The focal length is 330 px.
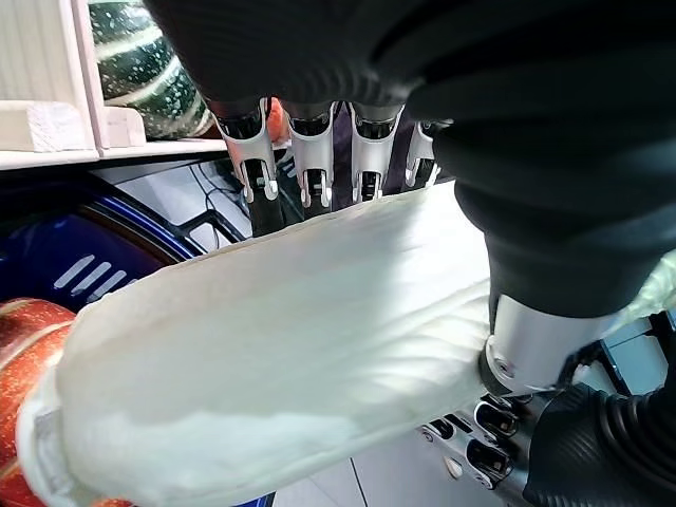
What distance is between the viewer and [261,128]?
0.368 feet

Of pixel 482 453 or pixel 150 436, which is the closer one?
pixel 150 436

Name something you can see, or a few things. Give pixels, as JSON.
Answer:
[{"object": "pale stem", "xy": [274, 350]}, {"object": "dark green striped squash", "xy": [137, 63]}]

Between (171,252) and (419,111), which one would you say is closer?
(419,111)

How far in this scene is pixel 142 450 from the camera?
9.5 centimetres

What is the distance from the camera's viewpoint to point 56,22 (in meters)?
0.186

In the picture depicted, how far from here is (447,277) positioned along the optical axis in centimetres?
11.2

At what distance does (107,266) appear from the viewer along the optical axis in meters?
0.345

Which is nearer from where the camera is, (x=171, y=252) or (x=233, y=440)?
(x=233, y=440)

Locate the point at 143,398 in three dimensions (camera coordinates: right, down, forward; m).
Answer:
(-0.059, 0.037, 0.098)

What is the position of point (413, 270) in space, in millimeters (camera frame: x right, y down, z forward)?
(24, -1, 112)

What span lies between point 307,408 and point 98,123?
0.682 ft

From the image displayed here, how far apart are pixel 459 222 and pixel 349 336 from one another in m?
0.058

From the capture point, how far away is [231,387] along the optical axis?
3.88 inches

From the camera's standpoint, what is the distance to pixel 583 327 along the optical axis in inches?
2.93

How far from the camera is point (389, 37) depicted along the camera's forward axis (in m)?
0.052

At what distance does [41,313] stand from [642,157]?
37.0cm

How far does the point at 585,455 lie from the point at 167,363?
0.178 m
